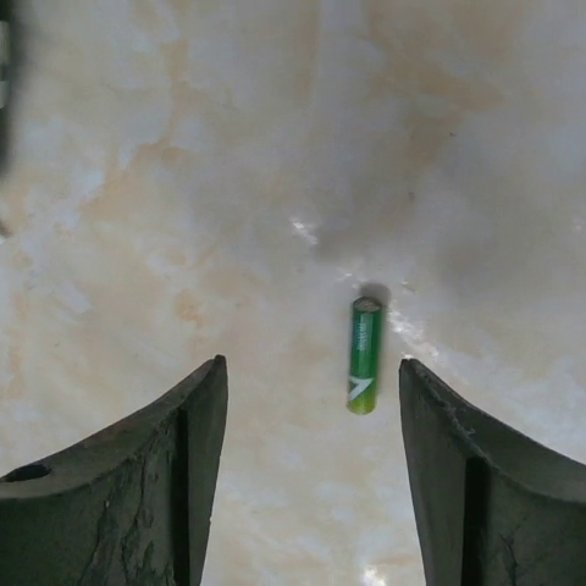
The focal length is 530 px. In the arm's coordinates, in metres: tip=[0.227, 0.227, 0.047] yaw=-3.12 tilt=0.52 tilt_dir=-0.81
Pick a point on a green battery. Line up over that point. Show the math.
Green battery: at (368, 310)
Going straight down, the gripper lands at: (347, 318)
Gap right in the picture ≈ 0.006 m
Gap up in the picture ≈ 0.005 m
Picture right, in the arm's axes = (cos(yaw), sin(yaw)) = (cos(-3.12), sin(-3.12)) = (-1.000, -0.022)
Picture up, in the arm's axes = (-sin(yaw), cos(yaw)) = (0.022, -1.000)
Move = gap right × picture right + gap up × picture up = 0.006 × (-1.000, -0.022) + 0.005 × (0.022, -1.000) = (-0.006, -0.005) m
New position = tip + move = (0.227, 0.227) + (-0.006, -0.005) = (0.221, 0.222) m
Distance to move = √((-0.006)² + (-0.005)²) = 0.008 m
Already lined up (within 0.02 m)? 0.008 < 0.02, so yes
